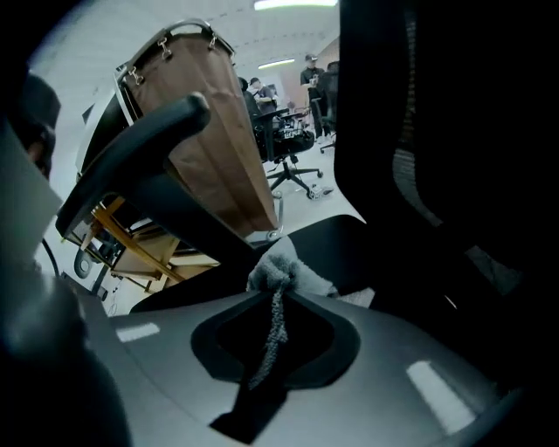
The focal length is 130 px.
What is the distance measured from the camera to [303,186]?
115.4 centimetres

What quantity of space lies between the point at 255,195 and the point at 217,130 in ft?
0.879

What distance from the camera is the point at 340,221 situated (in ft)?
0.614

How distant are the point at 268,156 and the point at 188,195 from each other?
2.989 ft

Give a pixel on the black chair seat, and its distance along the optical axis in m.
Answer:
(349,244), 0.160 m

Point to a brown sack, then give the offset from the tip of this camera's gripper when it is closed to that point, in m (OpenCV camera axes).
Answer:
(217,131), offset (-0.190, -0.350, 0.239)

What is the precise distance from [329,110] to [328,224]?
6.285 feet

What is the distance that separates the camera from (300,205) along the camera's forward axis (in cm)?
110.7

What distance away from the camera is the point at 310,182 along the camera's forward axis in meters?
1.317

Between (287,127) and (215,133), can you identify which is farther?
(287,127)

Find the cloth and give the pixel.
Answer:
(282, 270)

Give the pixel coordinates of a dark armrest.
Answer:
[144,144]

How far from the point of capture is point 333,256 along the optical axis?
15.5cm

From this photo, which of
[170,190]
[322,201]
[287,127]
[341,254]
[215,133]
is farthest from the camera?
[322,201]

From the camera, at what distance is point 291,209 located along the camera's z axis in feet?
3.596

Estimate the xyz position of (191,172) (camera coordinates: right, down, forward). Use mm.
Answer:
(-326, -194, 416)

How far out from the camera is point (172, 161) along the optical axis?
0.365m

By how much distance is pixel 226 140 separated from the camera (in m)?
0.367

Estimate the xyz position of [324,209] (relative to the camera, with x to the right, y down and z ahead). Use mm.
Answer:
(348, -120, 1013)

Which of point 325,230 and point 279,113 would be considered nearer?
point 325,230

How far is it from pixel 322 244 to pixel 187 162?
1.677ft
